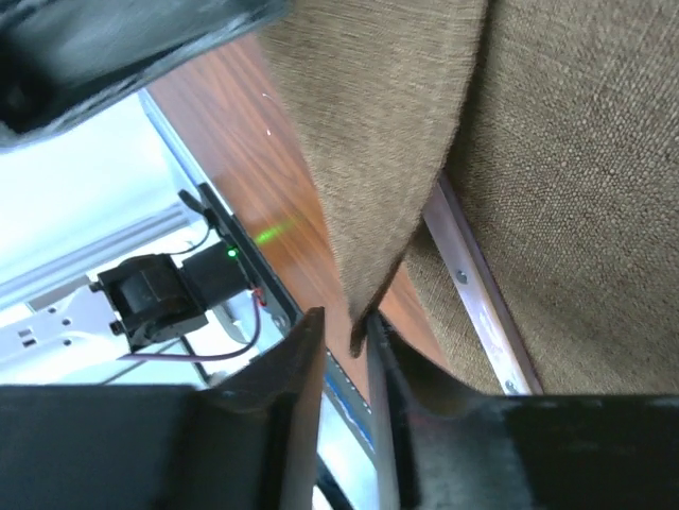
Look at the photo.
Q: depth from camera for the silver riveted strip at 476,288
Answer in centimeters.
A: 14.1 cm.
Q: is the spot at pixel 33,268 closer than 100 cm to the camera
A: Yes.
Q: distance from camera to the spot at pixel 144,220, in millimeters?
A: 745 mm.
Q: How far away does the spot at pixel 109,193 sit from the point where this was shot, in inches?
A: 26.2 in.
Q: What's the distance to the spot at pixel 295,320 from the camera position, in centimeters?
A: 42.6 cm.
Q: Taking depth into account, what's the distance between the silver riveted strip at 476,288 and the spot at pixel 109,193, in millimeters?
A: 687 mm.
